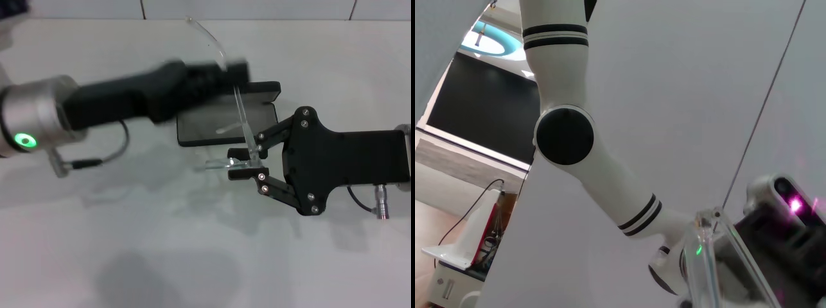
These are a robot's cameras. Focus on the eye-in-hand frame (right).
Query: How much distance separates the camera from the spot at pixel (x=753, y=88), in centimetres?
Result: 76.2
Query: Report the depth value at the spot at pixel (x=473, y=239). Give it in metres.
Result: 2.056
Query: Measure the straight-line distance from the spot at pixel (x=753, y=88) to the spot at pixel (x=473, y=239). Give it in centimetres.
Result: 175.9
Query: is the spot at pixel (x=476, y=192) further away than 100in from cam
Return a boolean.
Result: true
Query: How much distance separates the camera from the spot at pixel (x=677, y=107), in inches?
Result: 30.6
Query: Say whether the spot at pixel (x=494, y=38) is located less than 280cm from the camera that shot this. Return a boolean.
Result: false
